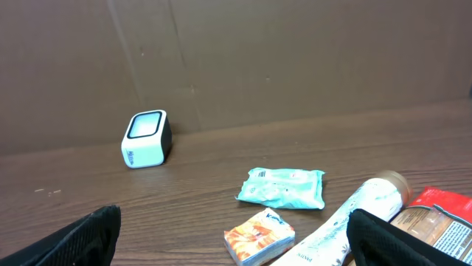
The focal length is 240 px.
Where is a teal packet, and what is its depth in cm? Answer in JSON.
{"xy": [282, 187], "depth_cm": 35.4}
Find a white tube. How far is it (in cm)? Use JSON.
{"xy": [369, 199], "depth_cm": 27.4}
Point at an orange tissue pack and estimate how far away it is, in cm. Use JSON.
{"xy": [259, 236], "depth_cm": 27.7}
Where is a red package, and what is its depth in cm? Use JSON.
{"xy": [442, 222], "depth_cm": 24.3}
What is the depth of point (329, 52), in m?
0.565
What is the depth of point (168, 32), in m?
0.574
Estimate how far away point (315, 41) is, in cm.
55.7
